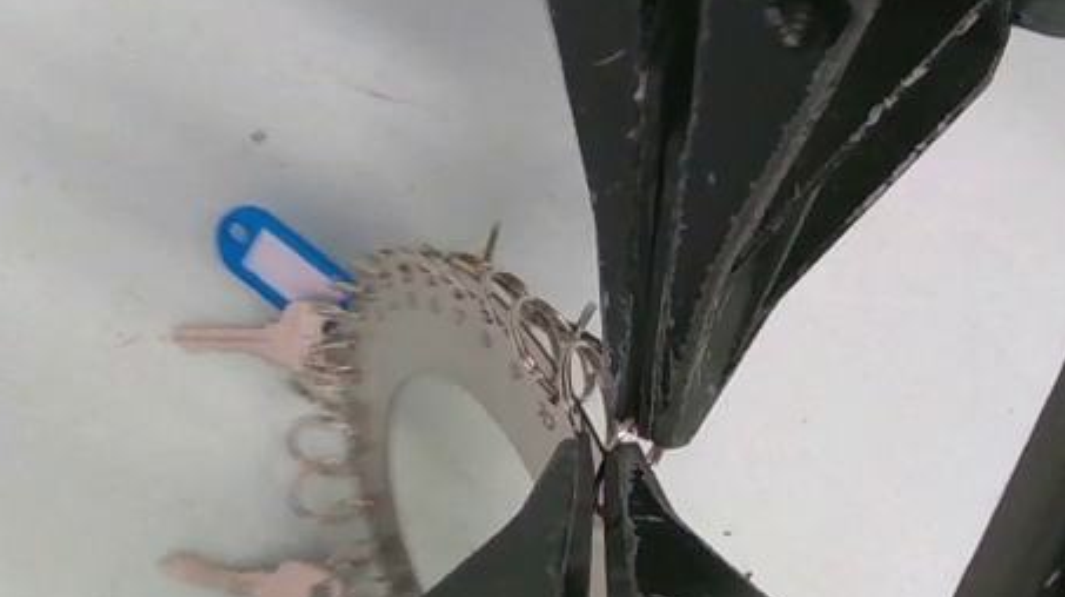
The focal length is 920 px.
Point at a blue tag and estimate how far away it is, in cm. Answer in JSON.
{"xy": [262, 252], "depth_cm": 26.7}
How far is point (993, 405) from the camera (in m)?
0.280
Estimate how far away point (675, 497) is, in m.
0.275
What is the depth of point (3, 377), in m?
0.264
